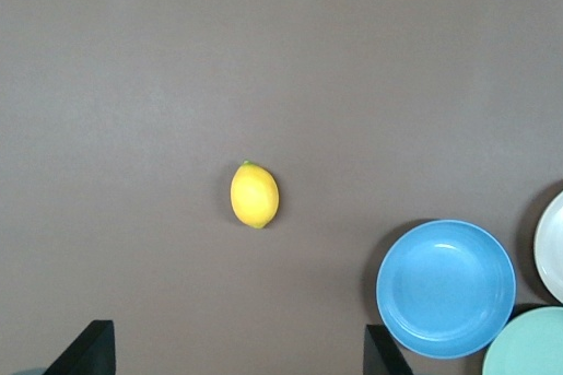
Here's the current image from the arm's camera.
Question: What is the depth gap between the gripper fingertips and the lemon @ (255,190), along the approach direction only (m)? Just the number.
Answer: 0.395

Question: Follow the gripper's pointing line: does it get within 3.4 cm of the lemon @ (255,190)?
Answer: yes

